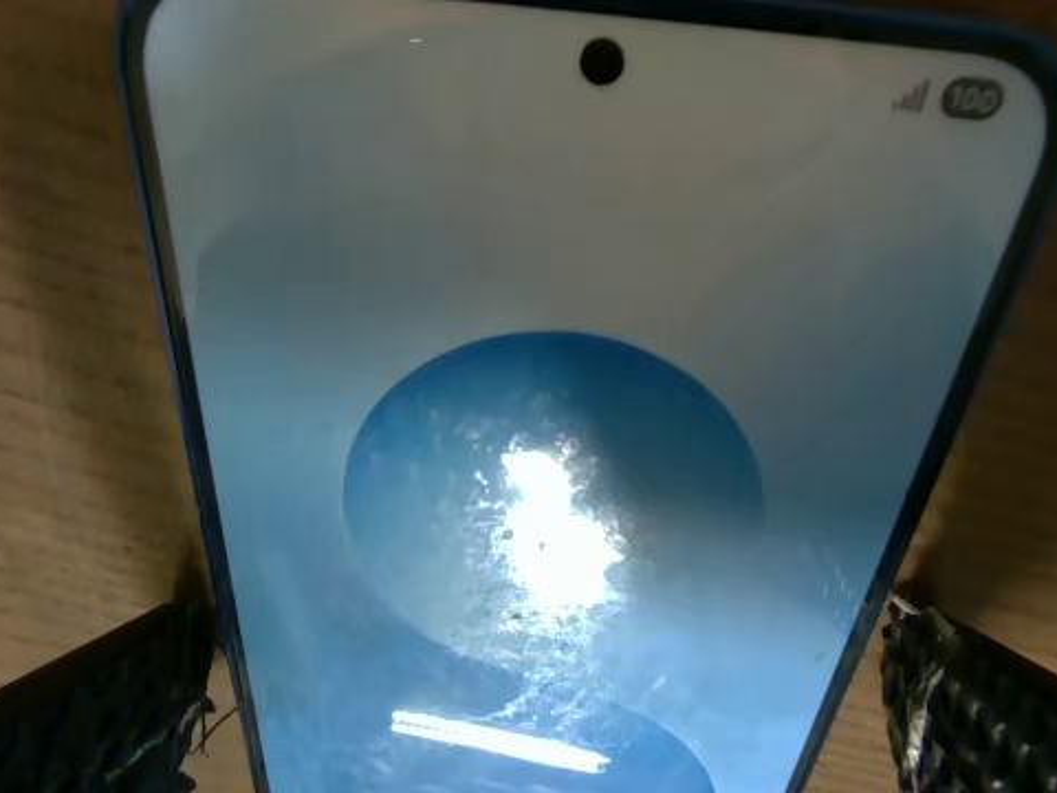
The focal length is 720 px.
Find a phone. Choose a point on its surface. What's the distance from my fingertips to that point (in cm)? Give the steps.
Where the fingertips would meet: at (549, 650), depth ~ 9.5 cm
Phone: at (591, 245), depth ~ 6.6 cm
Forward = object depth - fingertip depth = 6.6 - 9.5 = -2.9 cm
Right of the fingertips ~ 0.4 cm
Down from the fingertips ~ -4.8 cm
Distance = sqrt(forward**2 + right**2 + down**2) = sqrt((-2.9)**2 + 0.4**2 + (-4.8)**2) = 5.6 cm
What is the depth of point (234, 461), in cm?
7.8
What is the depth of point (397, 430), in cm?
7.5
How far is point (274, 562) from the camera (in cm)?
8.4
